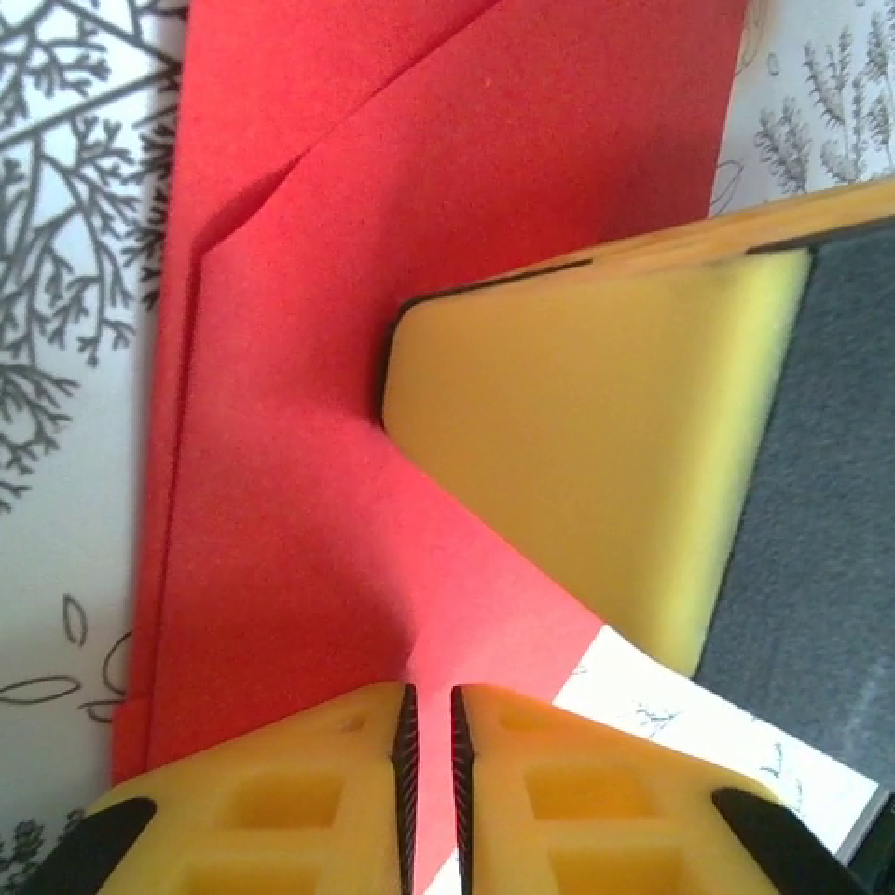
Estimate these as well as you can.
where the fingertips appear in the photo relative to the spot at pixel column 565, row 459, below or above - below
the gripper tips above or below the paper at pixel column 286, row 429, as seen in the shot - below
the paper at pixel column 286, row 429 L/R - left
